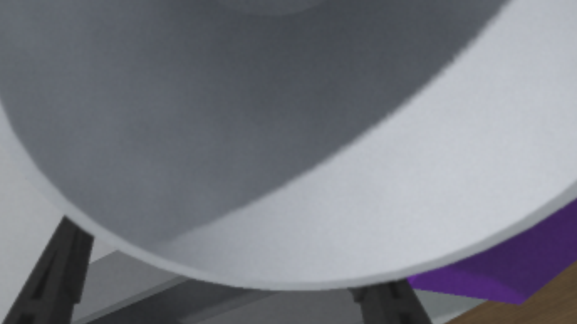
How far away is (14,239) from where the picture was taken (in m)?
0.213

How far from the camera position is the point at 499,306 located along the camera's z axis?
5.143ft

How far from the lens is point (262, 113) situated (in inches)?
4.66

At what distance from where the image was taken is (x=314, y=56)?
131 millimetres

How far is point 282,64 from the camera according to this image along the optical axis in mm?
130

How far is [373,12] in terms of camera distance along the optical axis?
127mm

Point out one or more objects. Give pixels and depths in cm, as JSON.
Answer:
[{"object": "tray", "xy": [198, 318], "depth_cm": 26.9}, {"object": "cup", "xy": [336, 37], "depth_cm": 13.1}]

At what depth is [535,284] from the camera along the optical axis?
185 mm

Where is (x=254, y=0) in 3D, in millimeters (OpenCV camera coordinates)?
(-11, -48, 139)

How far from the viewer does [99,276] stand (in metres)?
0.219
